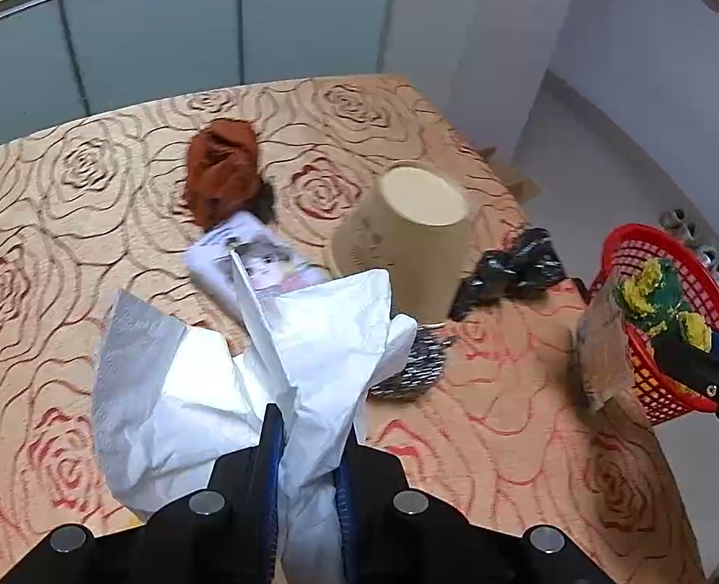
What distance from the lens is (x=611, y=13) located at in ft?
5.12

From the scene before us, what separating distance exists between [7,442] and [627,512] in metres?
0.39

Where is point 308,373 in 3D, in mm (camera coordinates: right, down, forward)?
(-13, 21, 114)

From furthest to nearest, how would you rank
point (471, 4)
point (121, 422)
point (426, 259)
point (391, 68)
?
1. point (391, 68)
2. point (471, 4)
3. point (426, 259)
4. point (121, 422)

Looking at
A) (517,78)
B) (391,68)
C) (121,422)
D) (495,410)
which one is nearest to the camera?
(121,422)

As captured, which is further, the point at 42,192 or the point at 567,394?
the point at 42,192

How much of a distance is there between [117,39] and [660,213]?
2030mm

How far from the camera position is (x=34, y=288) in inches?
9.79

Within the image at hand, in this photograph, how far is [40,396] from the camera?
0.21m

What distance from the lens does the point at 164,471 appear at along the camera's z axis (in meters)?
0.10

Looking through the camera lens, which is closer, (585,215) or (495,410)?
(495,410)

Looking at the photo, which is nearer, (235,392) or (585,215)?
(235,392)

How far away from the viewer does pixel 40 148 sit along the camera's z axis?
1.082ft

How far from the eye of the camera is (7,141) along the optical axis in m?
0.70

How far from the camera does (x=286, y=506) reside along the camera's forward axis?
3.73 inches

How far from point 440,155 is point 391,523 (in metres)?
0.36

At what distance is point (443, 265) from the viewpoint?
0.777 ft

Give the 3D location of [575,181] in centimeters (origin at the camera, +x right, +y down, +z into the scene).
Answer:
(87.0, -44.1, 159.4)

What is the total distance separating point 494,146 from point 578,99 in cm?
128.6

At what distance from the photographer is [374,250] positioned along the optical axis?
0.24 metres

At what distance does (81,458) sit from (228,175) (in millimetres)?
182

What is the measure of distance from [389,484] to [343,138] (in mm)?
349

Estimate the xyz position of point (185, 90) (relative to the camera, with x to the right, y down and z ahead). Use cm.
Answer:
(-37.8, -46.2, 87.7)
